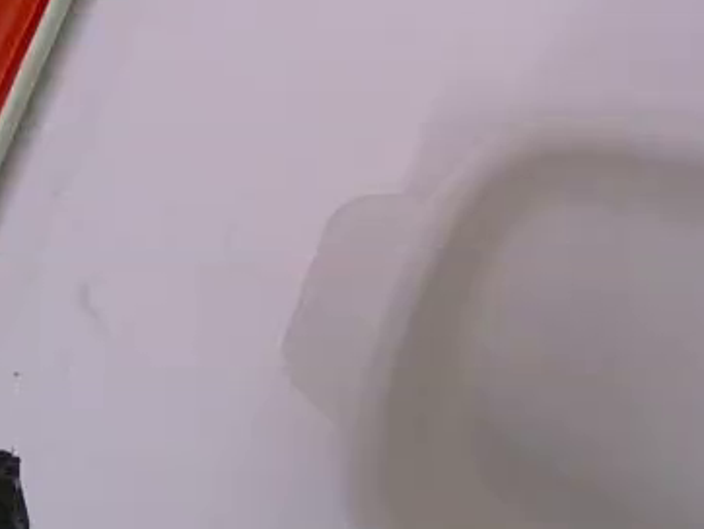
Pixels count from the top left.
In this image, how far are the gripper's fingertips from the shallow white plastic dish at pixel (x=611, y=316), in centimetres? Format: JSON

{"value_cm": 15.1}

